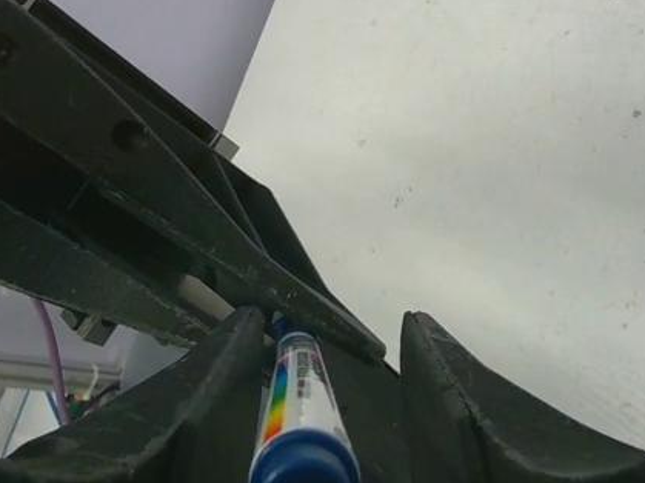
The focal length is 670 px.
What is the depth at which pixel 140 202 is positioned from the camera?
0.524ft

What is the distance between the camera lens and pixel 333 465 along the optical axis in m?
0.074

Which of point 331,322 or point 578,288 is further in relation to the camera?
point 578,288

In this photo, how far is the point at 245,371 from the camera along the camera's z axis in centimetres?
11.5

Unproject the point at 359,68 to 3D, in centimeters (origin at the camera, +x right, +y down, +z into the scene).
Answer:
(3.5, -16.1, 61.9)

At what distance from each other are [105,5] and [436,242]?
0.500 m

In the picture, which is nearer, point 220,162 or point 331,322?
point 331,322

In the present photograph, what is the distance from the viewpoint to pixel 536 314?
402 millimetres

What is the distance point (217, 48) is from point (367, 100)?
315 millimetres

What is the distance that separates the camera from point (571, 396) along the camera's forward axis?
371mm

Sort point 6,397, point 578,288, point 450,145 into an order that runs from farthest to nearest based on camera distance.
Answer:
point 6,397 > point 450,145 > point 578,288

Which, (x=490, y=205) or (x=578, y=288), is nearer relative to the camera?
(x=578, y=288)

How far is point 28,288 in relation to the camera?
0.161 metres

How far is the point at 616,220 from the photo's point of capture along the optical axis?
373mm

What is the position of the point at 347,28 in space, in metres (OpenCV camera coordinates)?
(0.025, -0.209, 0.652)

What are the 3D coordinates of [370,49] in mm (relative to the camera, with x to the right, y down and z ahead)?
(44, -176, 610)

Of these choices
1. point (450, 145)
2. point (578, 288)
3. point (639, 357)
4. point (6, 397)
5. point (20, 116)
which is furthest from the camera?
point (6, 397)

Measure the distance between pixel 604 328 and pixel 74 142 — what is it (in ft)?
1.007

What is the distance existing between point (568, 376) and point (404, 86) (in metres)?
0.285

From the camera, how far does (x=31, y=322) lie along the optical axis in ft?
2.637

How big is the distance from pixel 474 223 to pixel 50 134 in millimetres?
349

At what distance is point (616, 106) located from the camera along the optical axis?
15.31 inches

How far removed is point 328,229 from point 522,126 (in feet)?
0.700
